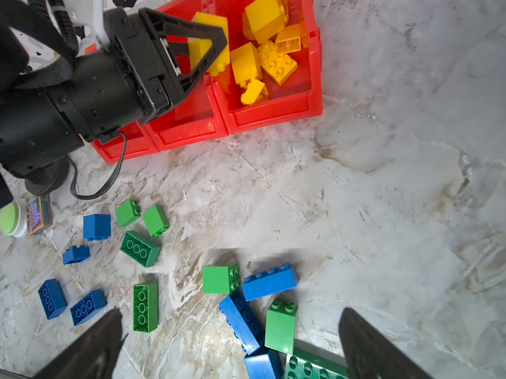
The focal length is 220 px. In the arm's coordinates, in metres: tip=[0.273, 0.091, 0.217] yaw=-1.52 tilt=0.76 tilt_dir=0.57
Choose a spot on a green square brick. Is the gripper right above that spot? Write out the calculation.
Green square brick: at (283, 310)
Spot straight below the gripper: (298, 265)
Offset right in the image ≈ -0.017 m
Offset up in the image ≈ -0.045 m
Image right, in the arm's axes = (cos(yaw), sin(yaw)) = (cos(-1.52), sin(-1.52)) = (0.051, -0.999)
Image up, in the arm's axes = (-sin(yaw), cos(yaw)) = (0.999, 0.051)
Move = offset right × image right + offset up × image up = -0.017 × (0.051, -0.999) + (-0.045) × (0.999, 0.051) = (-0.046, 0.015) m
New position = tip + move = (0.273, 0.091) + (-0.046, 0.015) = (0.227, 0.106) m
Length of the move = √((-0.046)² + 0.015²) = 0.048 m
Lined up (within 0.02 m)? 0.048 ≥ 0.02, so no
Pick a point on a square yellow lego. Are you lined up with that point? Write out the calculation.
Square yellow lego: at (245, 62)
Spot straight below the gripper: (298, 265)
Offset right in the image ≈ -0.047 m
Offset up in the image ≈ 0.246 m
Image right, in the arm's axes = (cos(yaw), sin(yaw)) = (cos(-1.52), sin(-1.52)) = (0.051, -0.999)
Image up, in the arm's axes = (-sin(yaw), cos(yaw)) = (0.999, 0.051)
Move = offset right × image right + offset up × image up = -0.047 × (0.051, -0.999) + 0.246 × (0.999, 0.051) = (0.243, 0.059) m
New position = tip + move = (0.273, 0.091) + (0.243, 0.059) = (0.516, 0.150) m
Length of the move = √(0.243² + 0.059²) = 0.250 m
Lined up (within 0.02 m)? 0.250 ≥ 0.02, so no
